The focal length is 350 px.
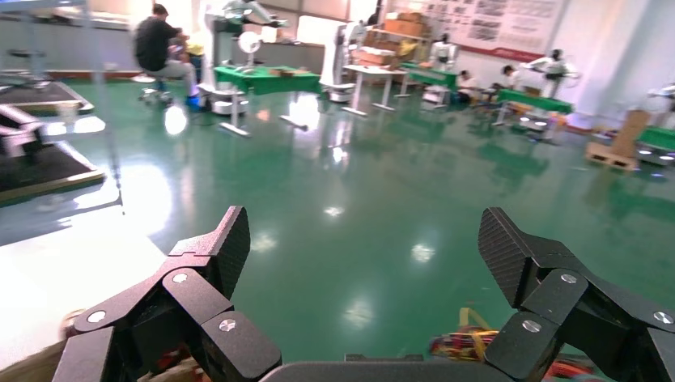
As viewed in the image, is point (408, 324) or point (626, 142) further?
point (626, 142)

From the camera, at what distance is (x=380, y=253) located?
2172mm

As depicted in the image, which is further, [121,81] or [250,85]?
[121,81]

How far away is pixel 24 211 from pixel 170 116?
107.39 inches

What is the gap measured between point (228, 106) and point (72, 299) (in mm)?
3721

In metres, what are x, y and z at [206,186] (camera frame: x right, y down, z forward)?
(-0.982, -0.033, 2.661)

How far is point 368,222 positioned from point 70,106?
1770mm

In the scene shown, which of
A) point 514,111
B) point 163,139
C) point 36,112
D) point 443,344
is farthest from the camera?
point 514,111

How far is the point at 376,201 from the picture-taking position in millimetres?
2747

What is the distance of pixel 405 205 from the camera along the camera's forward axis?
9.028 feet

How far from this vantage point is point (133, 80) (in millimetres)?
5122

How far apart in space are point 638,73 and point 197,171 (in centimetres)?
582.9

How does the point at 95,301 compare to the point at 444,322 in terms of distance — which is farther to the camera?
the point at 444,322

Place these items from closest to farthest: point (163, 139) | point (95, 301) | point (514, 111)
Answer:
1. point (95, 301)
2. point (163, 139)
3. point (514, 111)

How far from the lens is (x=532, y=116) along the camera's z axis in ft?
17.904

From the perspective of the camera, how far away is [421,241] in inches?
92.12

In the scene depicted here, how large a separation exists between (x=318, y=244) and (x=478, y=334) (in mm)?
1782

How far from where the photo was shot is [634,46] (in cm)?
476.9

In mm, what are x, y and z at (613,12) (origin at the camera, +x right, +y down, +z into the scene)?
(3808, -2460, 4810)

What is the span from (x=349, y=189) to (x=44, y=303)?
2253mm

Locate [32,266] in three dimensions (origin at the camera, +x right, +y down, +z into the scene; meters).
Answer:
(-0.744, 0.185, 0.859)

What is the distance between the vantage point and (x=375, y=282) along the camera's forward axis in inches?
76.33

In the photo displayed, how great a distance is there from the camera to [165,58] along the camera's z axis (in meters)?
4.088
